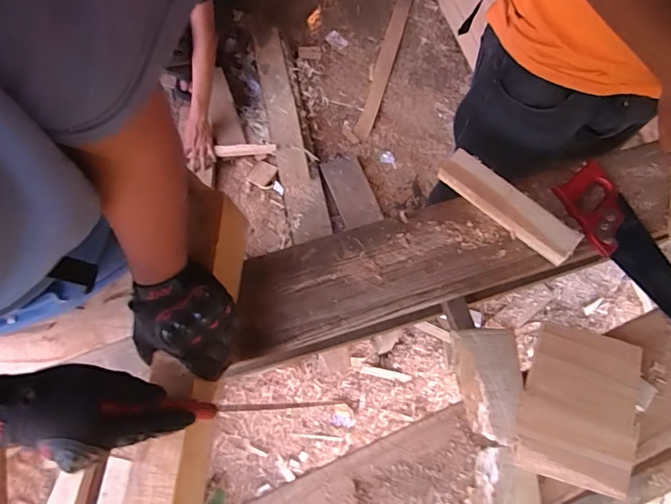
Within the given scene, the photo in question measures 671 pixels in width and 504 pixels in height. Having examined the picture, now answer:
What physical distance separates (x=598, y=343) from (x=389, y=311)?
297 millimetres

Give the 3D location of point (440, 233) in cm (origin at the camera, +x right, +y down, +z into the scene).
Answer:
(16.9, -3.0, 70.4)

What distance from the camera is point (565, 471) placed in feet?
1.819

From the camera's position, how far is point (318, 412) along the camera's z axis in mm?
1362

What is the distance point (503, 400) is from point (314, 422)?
2.875 feet

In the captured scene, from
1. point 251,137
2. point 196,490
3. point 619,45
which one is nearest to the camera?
point 619,45

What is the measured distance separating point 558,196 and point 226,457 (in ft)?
3.942

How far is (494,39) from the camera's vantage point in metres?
0.672

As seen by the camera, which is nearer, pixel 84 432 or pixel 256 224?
pixel 84 432

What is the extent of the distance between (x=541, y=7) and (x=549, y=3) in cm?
1.4

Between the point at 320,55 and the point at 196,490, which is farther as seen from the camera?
the point at 320,55

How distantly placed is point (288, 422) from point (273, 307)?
2.628ft

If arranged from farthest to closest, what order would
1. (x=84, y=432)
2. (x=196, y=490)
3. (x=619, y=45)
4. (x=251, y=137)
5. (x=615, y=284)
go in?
(x=251, y=137), (x=615, y=284), (x=196, y=490), (x=619, y=45), (x=84, y=432)

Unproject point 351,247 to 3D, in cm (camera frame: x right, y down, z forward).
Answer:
(2.7, -0.7, 70.8)

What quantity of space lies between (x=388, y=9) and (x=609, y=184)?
1.165 metres

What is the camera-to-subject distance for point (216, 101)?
4.664ft

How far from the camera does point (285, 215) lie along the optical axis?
139.0 centimetres

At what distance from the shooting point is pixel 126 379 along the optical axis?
46.5 centimetres

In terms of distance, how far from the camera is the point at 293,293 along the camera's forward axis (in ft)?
2.277

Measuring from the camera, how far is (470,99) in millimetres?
742

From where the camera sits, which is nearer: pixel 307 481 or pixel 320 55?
pixel 307 481

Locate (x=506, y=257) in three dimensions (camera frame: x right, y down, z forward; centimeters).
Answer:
(27.1, 0.8, 68.4)

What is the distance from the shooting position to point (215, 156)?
1.421m
